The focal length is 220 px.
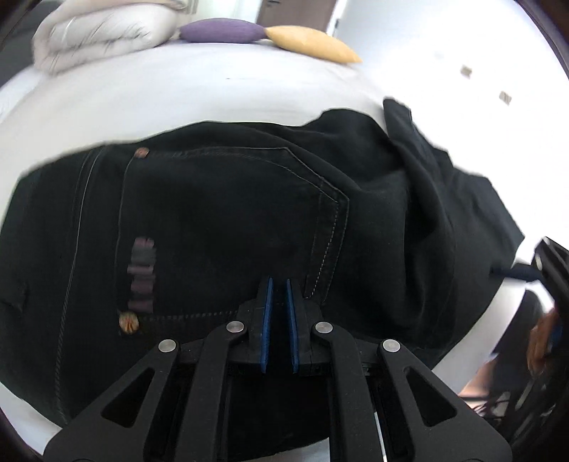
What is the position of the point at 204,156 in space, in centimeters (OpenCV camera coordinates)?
(-4.8, -4.9, 13.5)

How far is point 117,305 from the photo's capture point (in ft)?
0.285

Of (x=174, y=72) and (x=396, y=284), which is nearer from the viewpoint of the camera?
(x=396, y=284)

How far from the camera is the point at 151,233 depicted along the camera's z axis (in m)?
0.106

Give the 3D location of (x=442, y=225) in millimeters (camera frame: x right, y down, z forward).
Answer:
(113, -4, 122)

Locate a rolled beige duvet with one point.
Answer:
[103,36]

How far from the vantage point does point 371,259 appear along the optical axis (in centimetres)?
12.1

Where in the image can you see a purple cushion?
(221,30)

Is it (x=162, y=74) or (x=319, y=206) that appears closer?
(x=319, y=206)

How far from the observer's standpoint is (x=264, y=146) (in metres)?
0.150

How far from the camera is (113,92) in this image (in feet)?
0.801

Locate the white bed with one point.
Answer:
(177, 95)

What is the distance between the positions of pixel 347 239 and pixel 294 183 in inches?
1.85

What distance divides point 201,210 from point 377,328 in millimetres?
124

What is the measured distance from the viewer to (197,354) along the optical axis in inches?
2.62

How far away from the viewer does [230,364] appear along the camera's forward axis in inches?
2.55

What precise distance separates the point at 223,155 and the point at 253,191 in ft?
0.121

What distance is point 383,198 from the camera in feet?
0.440

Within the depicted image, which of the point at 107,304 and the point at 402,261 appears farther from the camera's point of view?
the point at 402,261

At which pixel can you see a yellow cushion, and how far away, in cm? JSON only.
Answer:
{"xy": [309, 42], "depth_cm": 61.0}

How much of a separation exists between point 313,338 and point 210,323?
53 mm
